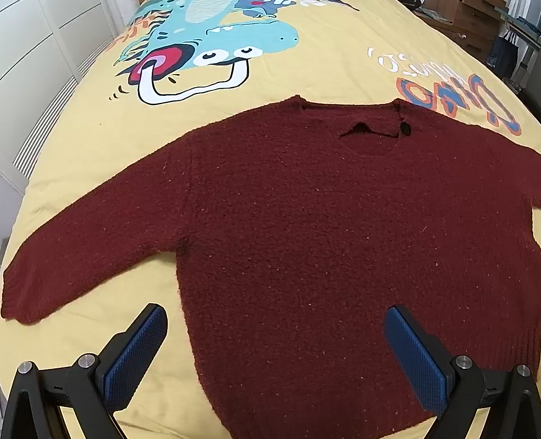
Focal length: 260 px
Question: Tell me how far into the scene the point at (363, 243) sits, measured from the camera.
Answer: 0.265 meters

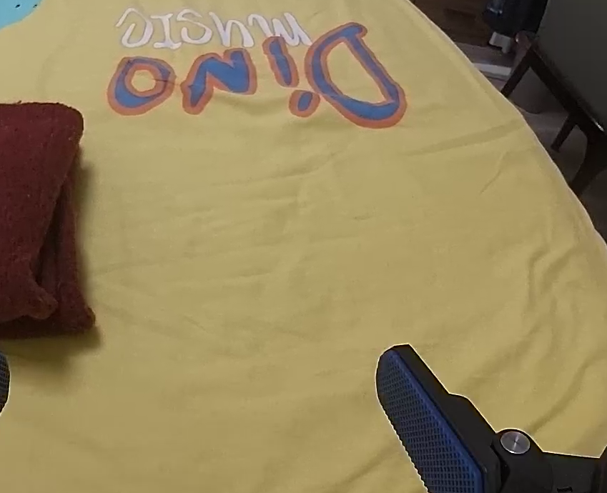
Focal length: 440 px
Question: Tell me how far into the scene the point at (119, 207) sits, measured from the camera.
Answer: 0.353 meters

